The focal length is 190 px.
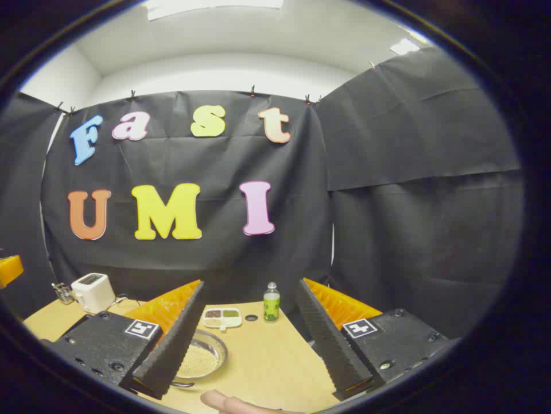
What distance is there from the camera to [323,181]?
3.496 ft

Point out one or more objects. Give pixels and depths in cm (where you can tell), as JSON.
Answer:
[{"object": "small divided dish", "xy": [221, 316], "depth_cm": 62.2}, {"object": "pot", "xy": [203, 357]}, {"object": "bare table", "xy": [271, 362]}, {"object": "bottle", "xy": [271, 302], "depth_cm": 59.9}]

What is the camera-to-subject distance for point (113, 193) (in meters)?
0.680

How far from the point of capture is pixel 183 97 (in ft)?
2.805

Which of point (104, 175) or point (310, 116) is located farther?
point (310, 116)

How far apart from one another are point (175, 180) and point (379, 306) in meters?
1.240

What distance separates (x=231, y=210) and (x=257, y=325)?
2.092 feet

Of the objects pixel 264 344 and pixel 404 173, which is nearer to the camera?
pixel 264 344

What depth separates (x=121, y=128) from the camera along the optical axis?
69.0cm

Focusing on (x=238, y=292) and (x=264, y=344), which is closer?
(x=264, y=344)

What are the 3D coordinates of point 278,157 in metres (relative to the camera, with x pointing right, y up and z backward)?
(0.020, 0.315, -1.016)

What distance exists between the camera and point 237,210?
3.086 feet

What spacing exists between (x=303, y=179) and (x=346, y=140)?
14.21 inches

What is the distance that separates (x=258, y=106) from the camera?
39.96 inches

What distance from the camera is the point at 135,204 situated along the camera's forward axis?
73.0cm

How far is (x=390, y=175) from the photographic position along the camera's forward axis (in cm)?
69.5

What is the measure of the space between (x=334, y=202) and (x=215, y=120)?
34.35 inches

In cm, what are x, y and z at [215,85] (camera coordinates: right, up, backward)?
(-36.2, 93.8, -94.4)
